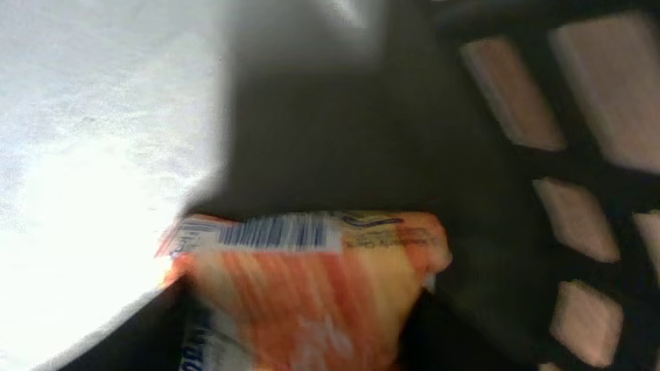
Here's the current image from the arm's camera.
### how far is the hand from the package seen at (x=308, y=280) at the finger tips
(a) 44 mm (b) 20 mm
b

